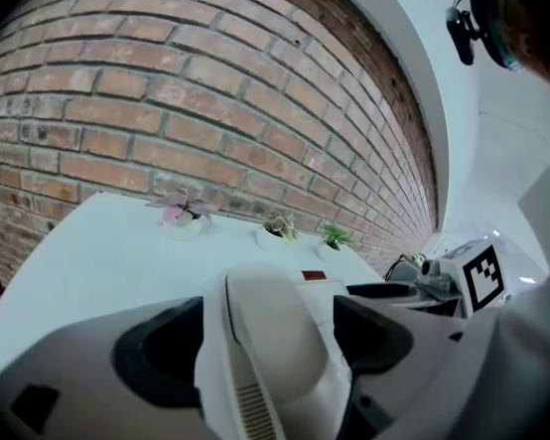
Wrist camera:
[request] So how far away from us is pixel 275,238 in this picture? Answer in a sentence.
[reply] Pixel 275,238 appears at a camera distance of 26.8 centimetres.
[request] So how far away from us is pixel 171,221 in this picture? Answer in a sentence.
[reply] Pixel 171,221 appears at a camera distance of 15.9 centimetres.
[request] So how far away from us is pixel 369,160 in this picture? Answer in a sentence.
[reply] Pixel 369,160 appears at a camera distance of 44.5 centimetres.
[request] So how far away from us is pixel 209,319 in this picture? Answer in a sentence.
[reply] Pixel 209,319 appears at a camera distance of 13.1 centimetres.
